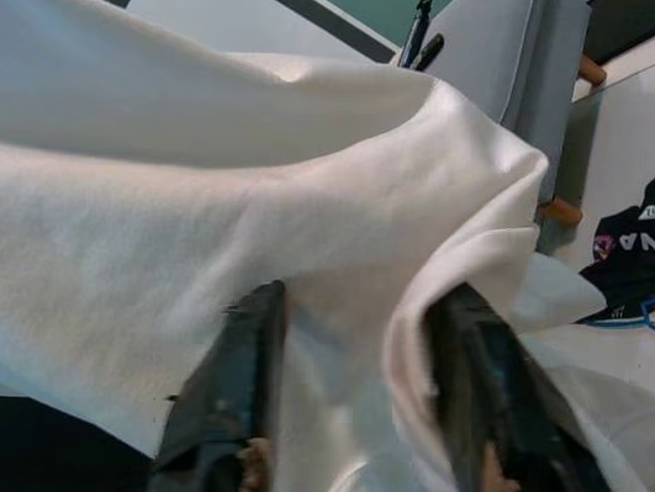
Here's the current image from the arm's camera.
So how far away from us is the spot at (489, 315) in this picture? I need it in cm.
~8.4 centimetres.
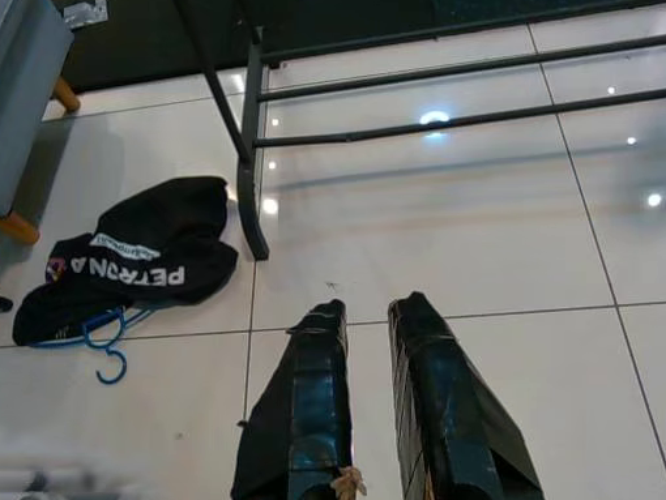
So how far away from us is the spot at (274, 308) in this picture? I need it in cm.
~84.0 centimetres.
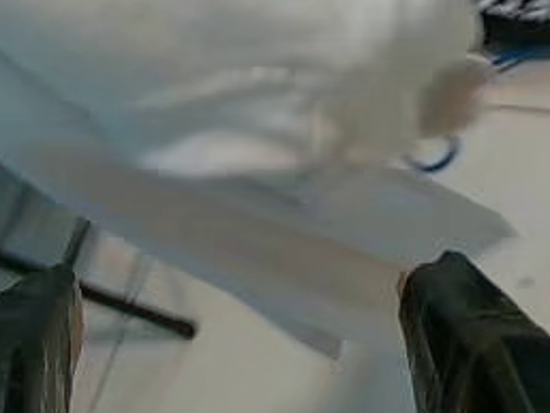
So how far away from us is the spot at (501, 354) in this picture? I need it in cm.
~8.1 centimetres.
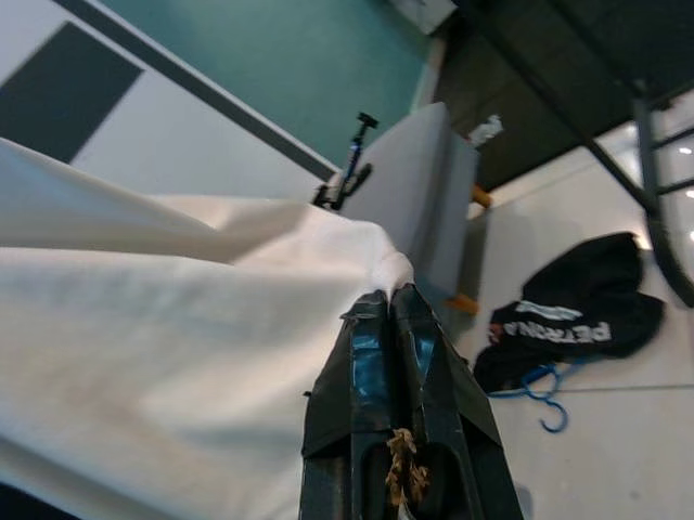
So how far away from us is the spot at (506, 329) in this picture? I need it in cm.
~91.0 centimetres.
